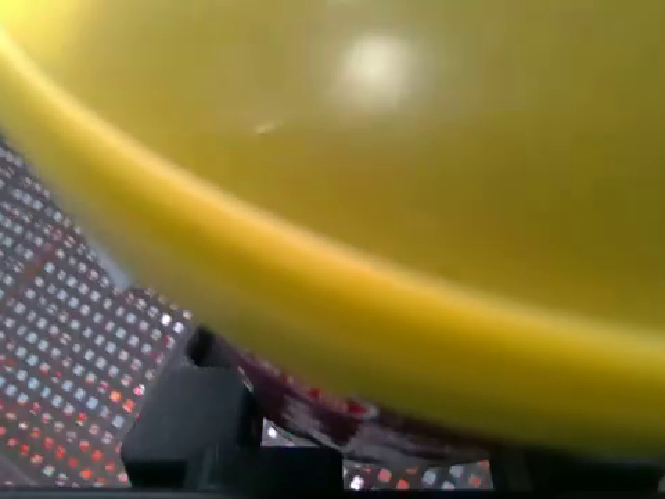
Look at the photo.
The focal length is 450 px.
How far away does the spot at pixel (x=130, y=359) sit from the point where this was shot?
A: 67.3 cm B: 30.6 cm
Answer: B
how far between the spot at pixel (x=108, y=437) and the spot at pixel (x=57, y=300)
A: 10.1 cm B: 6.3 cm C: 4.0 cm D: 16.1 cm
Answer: A
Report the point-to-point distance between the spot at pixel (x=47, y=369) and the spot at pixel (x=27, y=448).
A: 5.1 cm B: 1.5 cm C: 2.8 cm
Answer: A
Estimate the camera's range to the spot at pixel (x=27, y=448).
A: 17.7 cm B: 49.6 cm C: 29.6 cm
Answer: C
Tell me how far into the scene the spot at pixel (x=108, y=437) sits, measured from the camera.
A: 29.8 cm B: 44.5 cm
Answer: A
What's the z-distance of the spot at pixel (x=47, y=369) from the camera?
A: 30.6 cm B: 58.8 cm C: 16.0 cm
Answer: A
